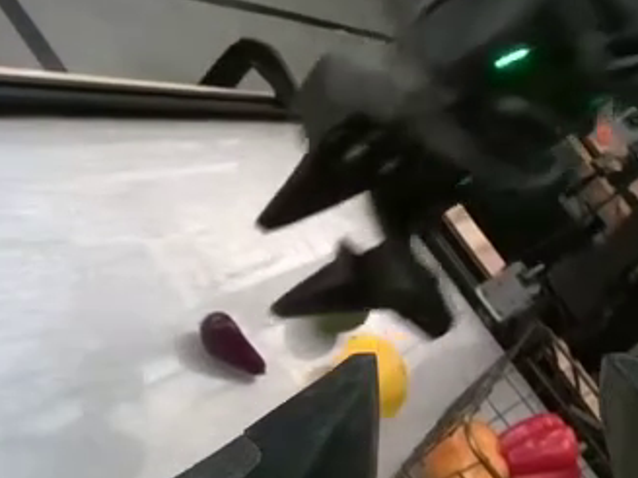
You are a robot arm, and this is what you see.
Please report the distance between the lens and pixel x=123, y=103.
Answer:
55.3 centimeters.
Distance of pixel x=51, y=96 relative to pixel x=123, y=103?
Answer:
6.3 centimeters.
please estimate depth for pixel x=263, y=327
Answer:
51.0 centimeters.
Of pixel x=63, y=35 and pixel x=555, y=377, which one is farther from the camera?
Answer:
Pixel x=63, y=35.
Tell me how far into the scene pixel x=51, y=96 sits, measured from the camera.
Answer:
50.0 centimeters.
Compute the depth of pixel x=72, y=300 in camera coordinates.
Answer:
42.0 centimeters.
distance from camera to pixel x=323, y=16?
Answer:
364.0 centimeters.
